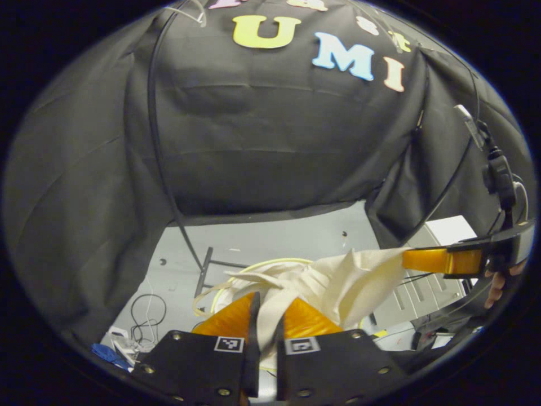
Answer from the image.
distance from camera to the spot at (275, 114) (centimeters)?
The depth is 79.2 cm.

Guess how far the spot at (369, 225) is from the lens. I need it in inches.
Roughly 52.9 in from the viewpoint.

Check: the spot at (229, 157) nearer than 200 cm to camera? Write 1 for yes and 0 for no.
1

